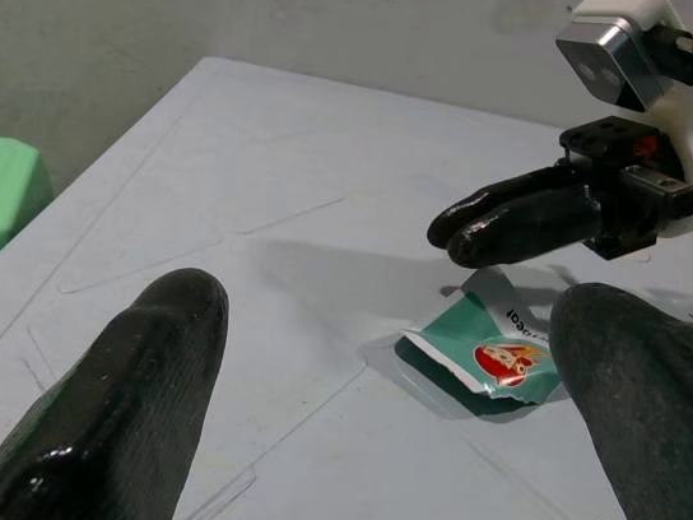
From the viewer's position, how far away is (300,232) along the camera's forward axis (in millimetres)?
301

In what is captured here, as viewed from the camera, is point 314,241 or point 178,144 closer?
point 314,241

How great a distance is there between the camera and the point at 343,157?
43.5 centimetres

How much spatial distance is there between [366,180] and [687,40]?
238 millimetres

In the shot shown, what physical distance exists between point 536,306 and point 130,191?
239mm

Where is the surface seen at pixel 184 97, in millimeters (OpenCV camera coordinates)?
(-156, -156, 496)

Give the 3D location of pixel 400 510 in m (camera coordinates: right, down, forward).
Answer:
(0.017, 0.077, 0.158)

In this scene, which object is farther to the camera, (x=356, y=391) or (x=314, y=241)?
(x=314, y=241)

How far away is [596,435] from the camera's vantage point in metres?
0.09

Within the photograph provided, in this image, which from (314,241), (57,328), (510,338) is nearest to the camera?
(57,328)

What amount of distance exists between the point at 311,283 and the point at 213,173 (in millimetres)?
136

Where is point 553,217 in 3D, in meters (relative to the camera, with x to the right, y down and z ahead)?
(0.094, -0.019, 0.232)

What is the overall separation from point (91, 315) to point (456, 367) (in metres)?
0.15

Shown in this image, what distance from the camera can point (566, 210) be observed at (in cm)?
23.3

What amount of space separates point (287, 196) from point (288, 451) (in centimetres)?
20.5

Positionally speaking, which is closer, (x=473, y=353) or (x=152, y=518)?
(x=152, y=518)

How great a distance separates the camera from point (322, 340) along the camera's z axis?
0.722 ft

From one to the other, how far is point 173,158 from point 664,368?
0.34m

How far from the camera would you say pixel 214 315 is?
0.09 m

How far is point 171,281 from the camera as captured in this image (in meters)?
0.09

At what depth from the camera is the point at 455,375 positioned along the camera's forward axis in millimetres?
219

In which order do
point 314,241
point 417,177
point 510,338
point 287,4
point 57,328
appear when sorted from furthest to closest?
1. point 287,4
2. point 417,177
3. point 314,241
4. point 510,338
5. point 57,328

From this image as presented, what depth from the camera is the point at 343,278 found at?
0.874ft
